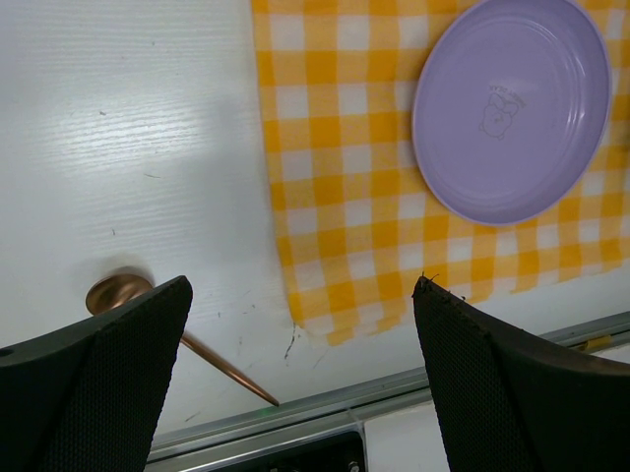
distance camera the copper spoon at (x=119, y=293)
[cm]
About 30.4 cm from the camera.
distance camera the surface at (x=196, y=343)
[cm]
About 35.4 cm from the camera.
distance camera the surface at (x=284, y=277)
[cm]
About 34.0 cm from the camera.
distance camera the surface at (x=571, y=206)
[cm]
About 40.3 cm from the camera.
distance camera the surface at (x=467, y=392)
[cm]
About 9.5 cm from the camera.
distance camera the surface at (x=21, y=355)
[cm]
About 7.5 cm from the camera.
